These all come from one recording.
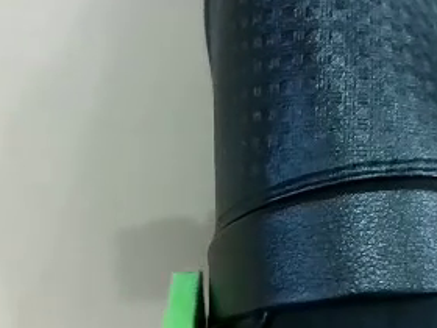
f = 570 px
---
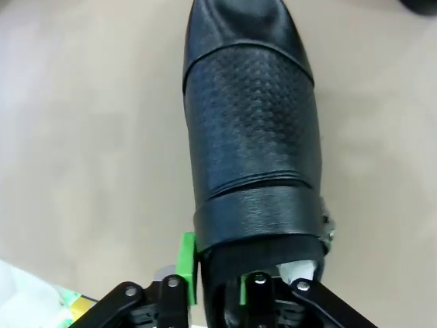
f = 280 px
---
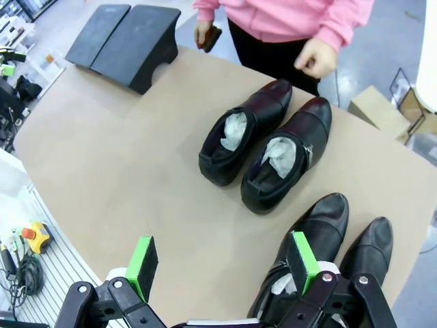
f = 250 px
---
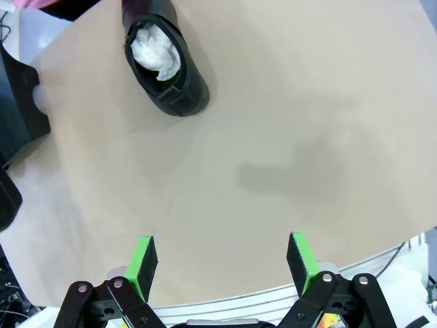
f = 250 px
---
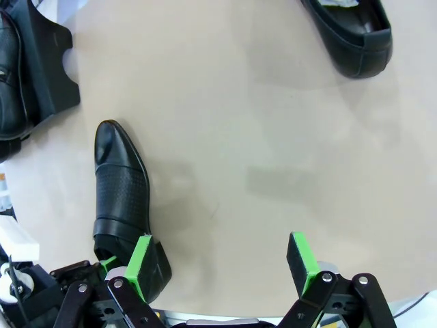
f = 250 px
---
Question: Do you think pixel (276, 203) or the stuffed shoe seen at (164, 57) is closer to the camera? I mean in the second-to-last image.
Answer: The stuffed shoe seen at (164, 57)

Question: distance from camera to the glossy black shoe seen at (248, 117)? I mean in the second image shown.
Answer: Around 12.3 centimeters

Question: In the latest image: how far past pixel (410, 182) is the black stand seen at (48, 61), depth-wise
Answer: Around 8.6 centimeters

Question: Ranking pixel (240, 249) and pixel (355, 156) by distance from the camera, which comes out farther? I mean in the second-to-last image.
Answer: Pixel (240, 249)

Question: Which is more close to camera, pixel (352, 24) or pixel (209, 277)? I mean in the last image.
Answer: Pixel (352, 24)

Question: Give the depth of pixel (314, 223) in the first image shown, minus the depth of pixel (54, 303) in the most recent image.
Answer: -5.0 centimeters

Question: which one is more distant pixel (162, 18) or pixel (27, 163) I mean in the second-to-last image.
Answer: Pixel (27, 163)

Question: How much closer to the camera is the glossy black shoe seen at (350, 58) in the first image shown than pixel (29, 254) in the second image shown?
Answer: 17.6 centimeters

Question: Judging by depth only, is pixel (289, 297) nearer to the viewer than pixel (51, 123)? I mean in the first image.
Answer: Yep

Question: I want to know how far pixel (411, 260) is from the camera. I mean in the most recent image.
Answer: Around 23.9 centimeters

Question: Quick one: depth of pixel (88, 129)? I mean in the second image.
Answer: Around 24.1 centimeters

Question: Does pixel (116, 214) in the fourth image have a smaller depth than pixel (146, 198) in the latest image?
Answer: Nope

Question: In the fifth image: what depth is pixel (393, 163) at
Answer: Around 23.5 centimeters

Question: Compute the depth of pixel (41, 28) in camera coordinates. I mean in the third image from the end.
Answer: Around 319.5 centimeters

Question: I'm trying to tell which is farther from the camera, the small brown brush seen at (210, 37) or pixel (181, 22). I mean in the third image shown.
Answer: Pixel (181, 22)

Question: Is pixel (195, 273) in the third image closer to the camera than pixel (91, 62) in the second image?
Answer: Nope

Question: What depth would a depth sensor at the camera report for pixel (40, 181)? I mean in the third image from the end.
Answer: Around 59.4 centimeters

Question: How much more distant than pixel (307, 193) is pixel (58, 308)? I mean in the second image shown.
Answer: Around 33.3 centimeters

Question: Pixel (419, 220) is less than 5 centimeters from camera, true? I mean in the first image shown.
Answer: Nope

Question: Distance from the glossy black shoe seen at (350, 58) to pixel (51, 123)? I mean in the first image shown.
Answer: Around 10.8 centimeters

